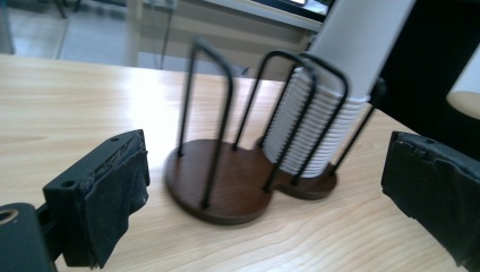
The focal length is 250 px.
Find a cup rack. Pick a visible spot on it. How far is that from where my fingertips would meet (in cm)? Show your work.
Where the fingertips would meet: pixel (260, 152), depth ≈ 11.4 cm
Cup rack: pixel (224, 178), depth ≈ 23.4 cm
Forward = object depth - fingertip depth = 23.4 - 11.4 = 12.0 cm
Right of the fingertips ≈ -2.4 cm
Down from the fingertips ≈ 3.3 cm
Straight-line distance = √(forward² + right² + down²) = √(12.0² + (-2.4)² + 3.3²) = 12.7 cm
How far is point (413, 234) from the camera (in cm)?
26.3
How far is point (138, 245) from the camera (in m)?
0.170
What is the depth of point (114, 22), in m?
2.929
